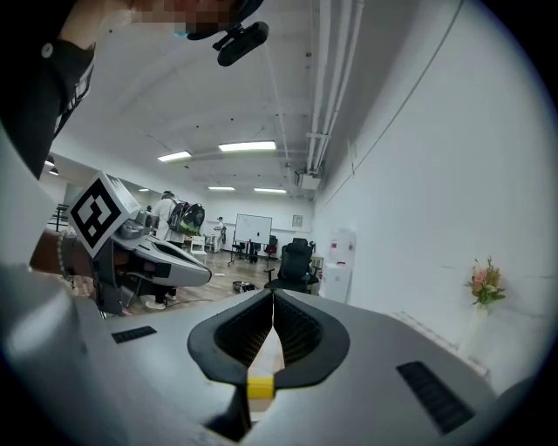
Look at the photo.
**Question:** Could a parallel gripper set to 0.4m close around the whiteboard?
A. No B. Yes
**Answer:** A

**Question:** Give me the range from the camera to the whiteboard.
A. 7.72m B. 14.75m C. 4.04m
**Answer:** C

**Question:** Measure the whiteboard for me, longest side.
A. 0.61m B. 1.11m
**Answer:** B

